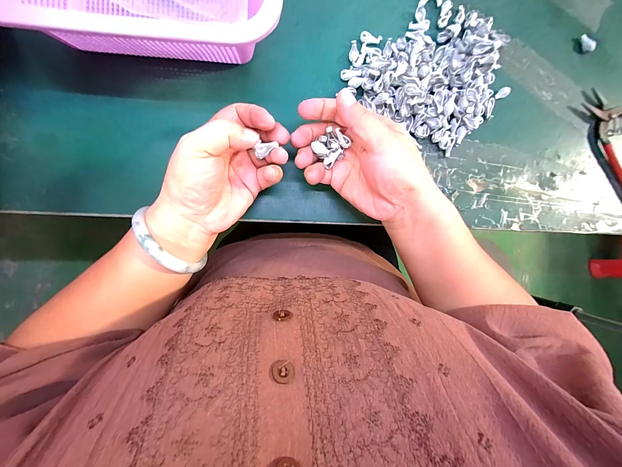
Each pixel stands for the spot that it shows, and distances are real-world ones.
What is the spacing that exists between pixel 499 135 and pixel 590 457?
285mm

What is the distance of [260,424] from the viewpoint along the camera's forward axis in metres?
0.132

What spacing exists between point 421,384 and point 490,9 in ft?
1.280

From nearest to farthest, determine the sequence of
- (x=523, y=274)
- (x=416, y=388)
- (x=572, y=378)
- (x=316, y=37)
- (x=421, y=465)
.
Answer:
(x=421, y=465), (x=416, y=388), (x=572, y=378), (x=316, y=37), (x=523, y=274)

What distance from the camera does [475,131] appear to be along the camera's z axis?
289mm

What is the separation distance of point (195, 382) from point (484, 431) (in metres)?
0.151

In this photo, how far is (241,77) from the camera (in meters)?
0.266

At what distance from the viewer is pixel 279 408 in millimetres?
139

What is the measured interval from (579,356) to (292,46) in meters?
0.365

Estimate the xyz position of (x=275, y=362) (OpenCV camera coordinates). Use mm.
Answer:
(-21, 76, 155)

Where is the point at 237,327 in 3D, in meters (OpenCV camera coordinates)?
(-0.048, 0.062, 0.172)

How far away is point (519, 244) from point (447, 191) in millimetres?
1103

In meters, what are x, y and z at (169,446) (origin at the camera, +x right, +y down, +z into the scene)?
(-0.064, 0.096, 0.118)

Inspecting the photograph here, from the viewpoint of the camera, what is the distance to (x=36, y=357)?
0.180 metres

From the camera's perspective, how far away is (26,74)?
0.242 meters

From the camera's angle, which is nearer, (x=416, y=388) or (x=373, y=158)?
(x=416, y=388)

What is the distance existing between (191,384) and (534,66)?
447 mm

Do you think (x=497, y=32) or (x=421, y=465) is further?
(x=497, y=32)

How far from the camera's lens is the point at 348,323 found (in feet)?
0.589

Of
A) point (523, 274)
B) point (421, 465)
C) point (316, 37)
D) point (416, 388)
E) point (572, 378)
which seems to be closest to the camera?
point (421, 465)

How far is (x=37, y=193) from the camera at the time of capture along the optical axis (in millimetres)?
242

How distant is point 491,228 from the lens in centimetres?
29.5

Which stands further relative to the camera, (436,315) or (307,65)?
(307,65)
